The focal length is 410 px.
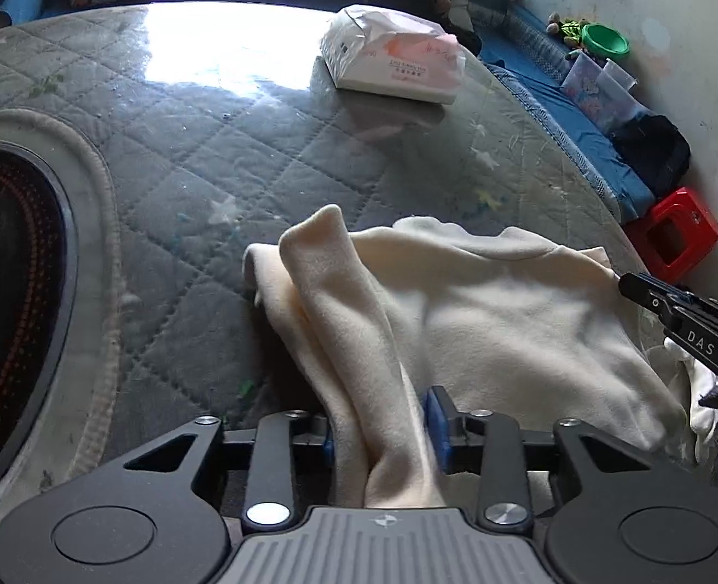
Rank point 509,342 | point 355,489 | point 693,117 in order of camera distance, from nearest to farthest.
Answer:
point 355,489 < point 509,342 < point 693,117

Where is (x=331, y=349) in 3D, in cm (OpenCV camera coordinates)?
(-1.0, 2.0, 14.1)

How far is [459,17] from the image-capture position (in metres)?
1.596

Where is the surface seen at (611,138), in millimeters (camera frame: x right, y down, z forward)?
(1142, -715, 1508)

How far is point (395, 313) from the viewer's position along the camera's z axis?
0.173 m

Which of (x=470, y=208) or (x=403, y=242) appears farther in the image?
(x=470, y=208)

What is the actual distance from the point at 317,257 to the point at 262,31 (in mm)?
325

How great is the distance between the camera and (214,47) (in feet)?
0.979

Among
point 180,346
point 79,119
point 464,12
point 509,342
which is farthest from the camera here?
point 464,12

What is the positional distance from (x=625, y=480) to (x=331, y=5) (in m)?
1.709

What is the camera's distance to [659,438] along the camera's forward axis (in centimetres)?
20.0

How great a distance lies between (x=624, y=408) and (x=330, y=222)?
0.192 metres

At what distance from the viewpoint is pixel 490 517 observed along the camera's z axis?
0.059 meters

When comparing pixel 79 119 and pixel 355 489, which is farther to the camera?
pixel 79 119

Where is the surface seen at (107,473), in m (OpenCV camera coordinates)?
(-0.051, 0.036, 0.065)

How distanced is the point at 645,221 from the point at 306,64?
1.651 metres

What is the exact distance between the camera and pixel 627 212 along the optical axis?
1.241m

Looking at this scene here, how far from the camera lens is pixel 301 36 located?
1.171 feet

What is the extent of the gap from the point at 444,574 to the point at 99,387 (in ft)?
0.504

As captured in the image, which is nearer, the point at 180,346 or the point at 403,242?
the point at 180,346

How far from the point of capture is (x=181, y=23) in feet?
1.014

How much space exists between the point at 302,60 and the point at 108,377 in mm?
311

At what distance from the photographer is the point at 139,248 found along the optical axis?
0.181 metres
